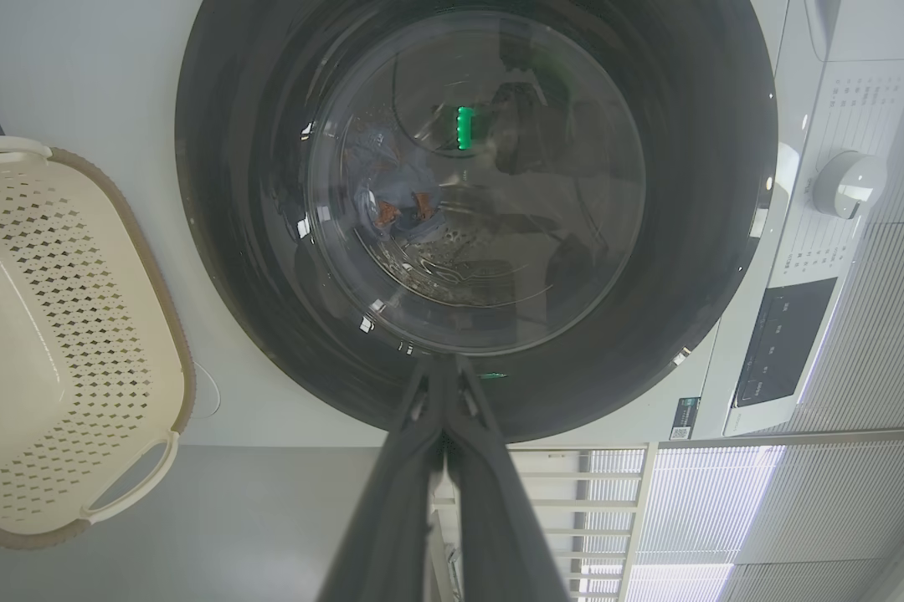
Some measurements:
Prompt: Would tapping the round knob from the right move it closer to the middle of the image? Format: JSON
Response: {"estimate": "yes"}

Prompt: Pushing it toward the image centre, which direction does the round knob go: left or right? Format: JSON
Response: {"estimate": "left"}

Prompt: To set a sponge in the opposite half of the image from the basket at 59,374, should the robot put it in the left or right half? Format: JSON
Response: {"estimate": "right"}

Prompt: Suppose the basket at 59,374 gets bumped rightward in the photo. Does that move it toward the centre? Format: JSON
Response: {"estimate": "yes"}

